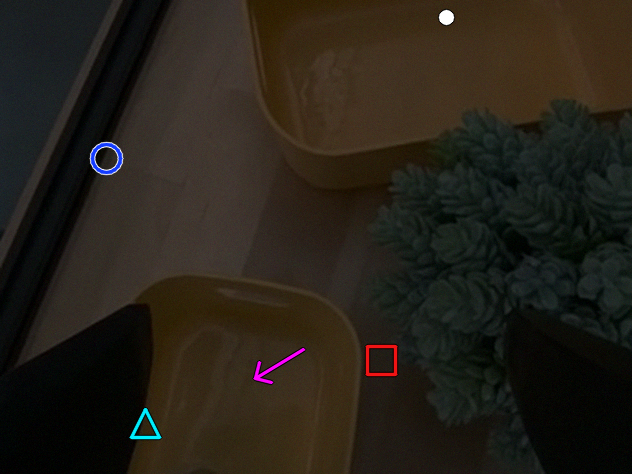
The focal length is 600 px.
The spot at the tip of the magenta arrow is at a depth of 0.300 m.
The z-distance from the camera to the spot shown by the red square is 0.309 m.
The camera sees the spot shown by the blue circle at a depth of 0.335 m.
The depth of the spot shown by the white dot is 0.368 m.
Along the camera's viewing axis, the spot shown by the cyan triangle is 0.284 m out.
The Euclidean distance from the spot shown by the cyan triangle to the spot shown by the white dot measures 0.287 m.
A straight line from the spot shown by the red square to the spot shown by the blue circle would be 0.189 m long.
